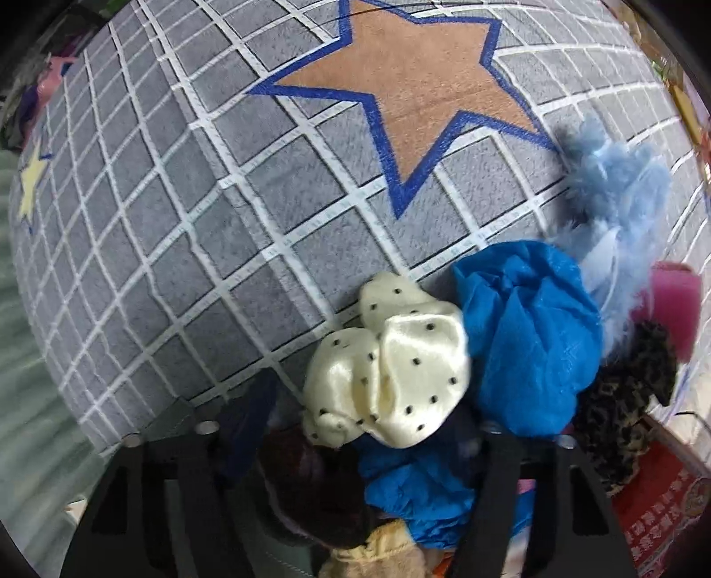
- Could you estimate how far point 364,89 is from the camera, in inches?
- Maybe 4.0 in.
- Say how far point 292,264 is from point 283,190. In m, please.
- Roughly 0.034 m in a straight line.
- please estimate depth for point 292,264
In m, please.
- Close to 0.121 m.
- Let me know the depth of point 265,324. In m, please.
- Around 0.127 m.
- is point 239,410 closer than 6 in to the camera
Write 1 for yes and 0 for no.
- 1
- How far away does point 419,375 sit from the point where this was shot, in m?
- Roughly 0.080 m.
